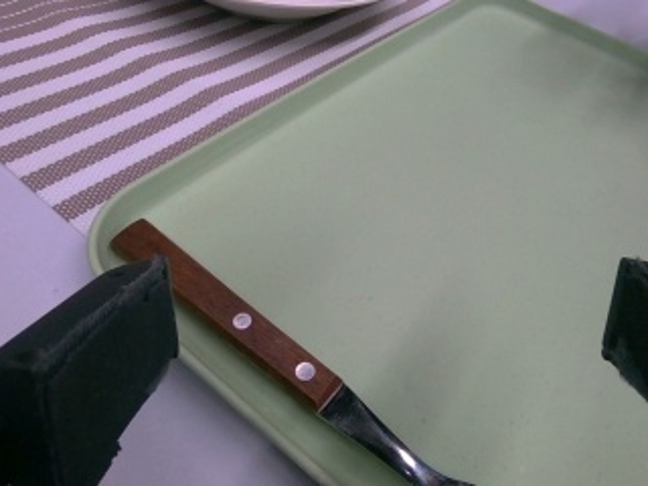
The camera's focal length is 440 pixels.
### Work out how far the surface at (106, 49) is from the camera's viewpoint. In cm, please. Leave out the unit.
25.7

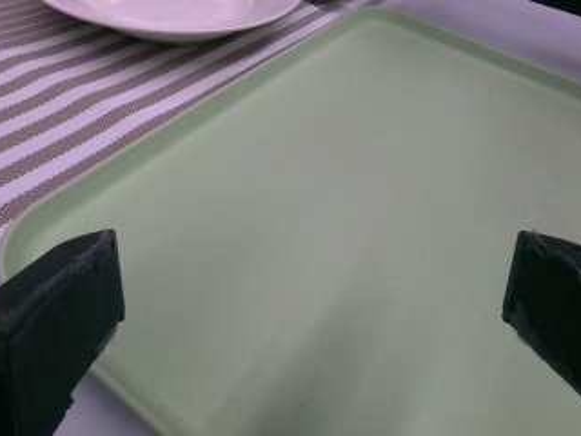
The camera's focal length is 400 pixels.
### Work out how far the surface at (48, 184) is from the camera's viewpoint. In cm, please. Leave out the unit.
19.5

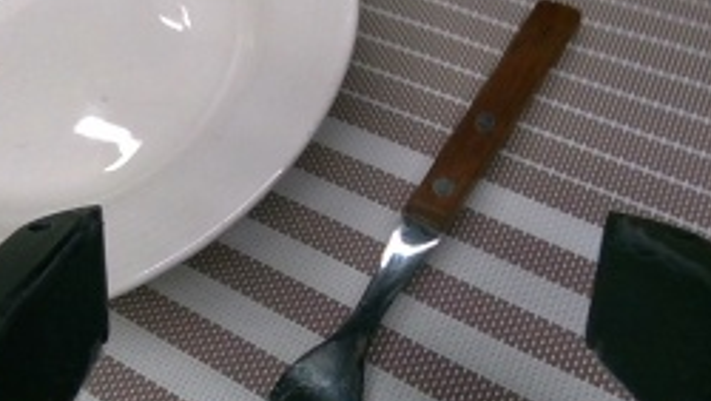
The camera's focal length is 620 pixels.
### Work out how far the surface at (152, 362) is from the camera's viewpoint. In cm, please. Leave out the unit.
17.0

